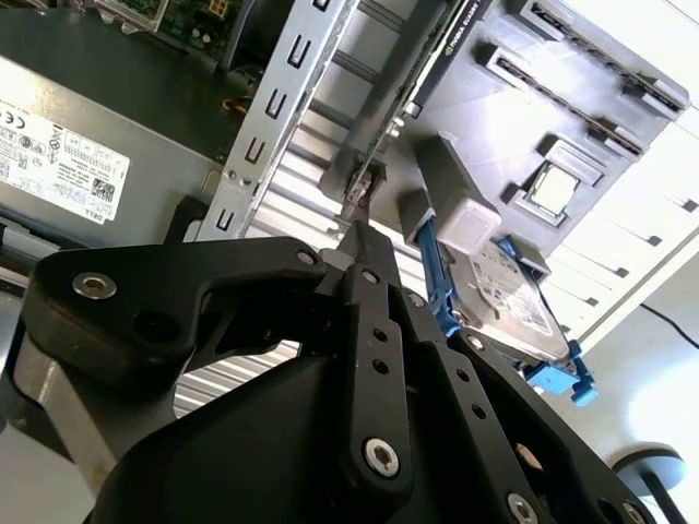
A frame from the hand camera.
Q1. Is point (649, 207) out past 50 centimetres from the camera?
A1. no

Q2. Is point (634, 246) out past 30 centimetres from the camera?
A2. yes

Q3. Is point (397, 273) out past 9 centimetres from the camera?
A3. yes

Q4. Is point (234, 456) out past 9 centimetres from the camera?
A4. no

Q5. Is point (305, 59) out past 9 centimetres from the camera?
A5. yes

